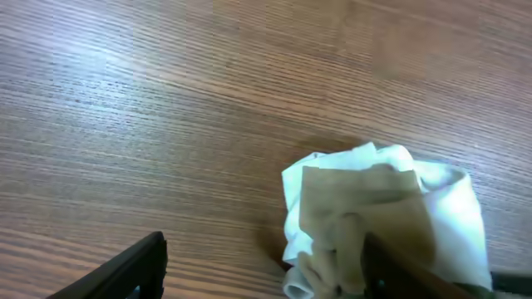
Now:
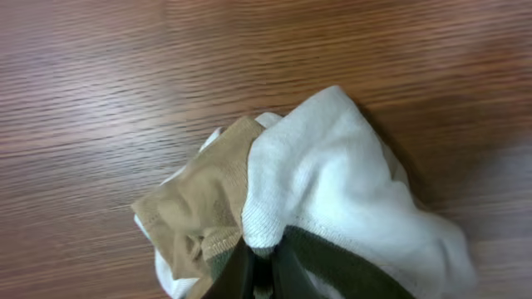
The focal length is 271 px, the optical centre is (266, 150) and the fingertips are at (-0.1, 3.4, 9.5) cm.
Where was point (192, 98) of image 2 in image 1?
[332, 103]
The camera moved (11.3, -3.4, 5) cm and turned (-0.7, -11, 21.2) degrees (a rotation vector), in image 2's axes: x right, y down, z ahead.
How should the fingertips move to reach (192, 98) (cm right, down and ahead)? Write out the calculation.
Match in image 1: (332, 103)
Lens distortion: small
With the camera's turn undone = (332, 103) rotated by (0.7, 11, -21.2) degrees = (365, 65)
Disparity in x = 365 - 192 = 173 px
Pixels from centre = 365 - 266 = 99 px
Depth = (focal length * move right - pixels from centre * move ahead) / disparity = (271 * 11.3 - 99 * 5) / 173 = (3062.3 - 495) / 173 = 2567.3 / 173 = 14.8 cm
Right of the camera = (x - centre x) * depth / focal length = (192 - 266) * 14.8 / 271 = -4.0 cm
Down from the camera = (y - centre y) * depth / focal length = (98 - 150) * 14.8 / 271 = -2.8 cm
Offset = (right, down, depth) - fingertips = (-4.0, -2.8, 14.8) - (-0.1, 3.4, 9.5) = (-3.9, -6.2, 5.3) cm
Is that point where the fingertips would close? no
